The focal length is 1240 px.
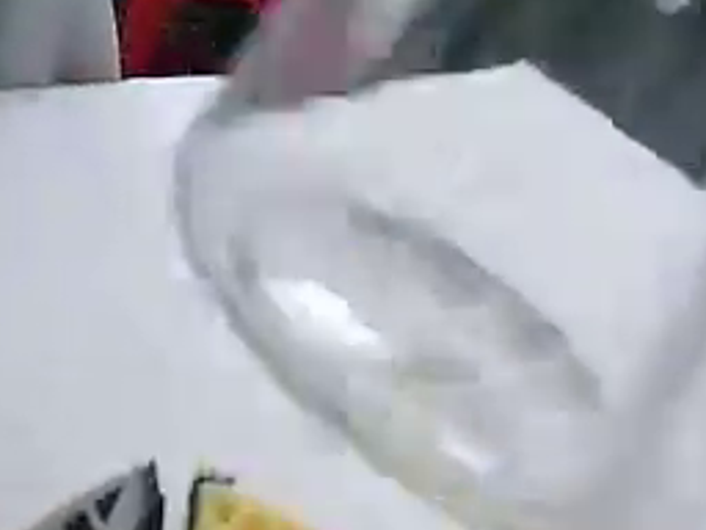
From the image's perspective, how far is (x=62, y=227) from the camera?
0.507 metres

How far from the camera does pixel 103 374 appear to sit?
44.1 cm

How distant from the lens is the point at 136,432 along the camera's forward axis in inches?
16.60

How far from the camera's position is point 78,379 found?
435mm

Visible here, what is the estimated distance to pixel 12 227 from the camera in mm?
498
